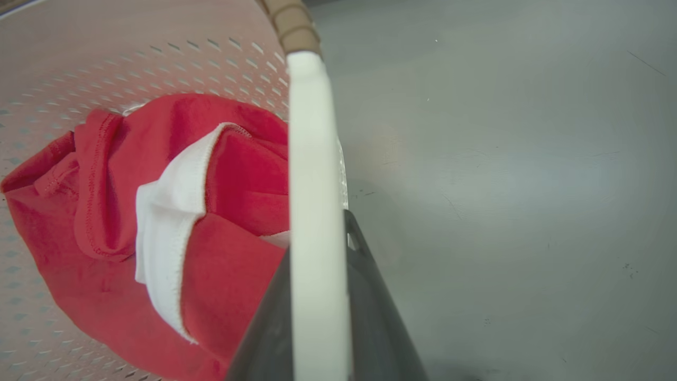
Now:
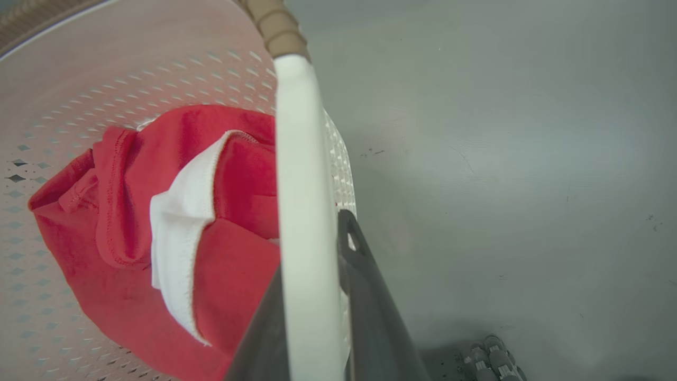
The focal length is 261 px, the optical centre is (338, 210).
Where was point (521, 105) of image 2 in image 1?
[501, 157]
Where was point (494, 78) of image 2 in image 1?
[476, 131]
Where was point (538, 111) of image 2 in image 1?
[517, 163]
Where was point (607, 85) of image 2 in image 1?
[580, 143]
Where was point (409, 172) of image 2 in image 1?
[397, 215]
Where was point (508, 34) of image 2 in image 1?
[489, 93]
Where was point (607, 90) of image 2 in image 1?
[580, 147]
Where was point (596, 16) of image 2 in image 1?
[570, 79]
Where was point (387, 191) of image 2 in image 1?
[376, 232]
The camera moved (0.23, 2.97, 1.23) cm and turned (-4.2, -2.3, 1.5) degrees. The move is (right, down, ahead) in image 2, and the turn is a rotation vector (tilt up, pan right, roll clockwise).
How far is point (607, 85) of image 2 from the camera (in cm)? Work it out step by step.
In image 1: (580, 143)
Lens distortion: too large to triangulate
Depth ≈ 28.6 cm
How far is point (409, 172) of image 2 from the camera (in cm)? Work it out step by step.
In image 1: (397, 215)
Lens distortion: small
Without the rotation = (397, 215) rotated by (4.2, 2.3, -1.5) degrees = (408, 194)
Parallax in y = 194 - 172 = 22 px
Pixels from centre = 194 - 210 = -16 px
Depth = (focal length · move down - pixels from centre · move ahead) / parallax = (261 · 2.97 - (-16) · 1.23) / 22 = (775.17 - (-19.68)) / 22 = 794.85 / 22 = 36.1 cm
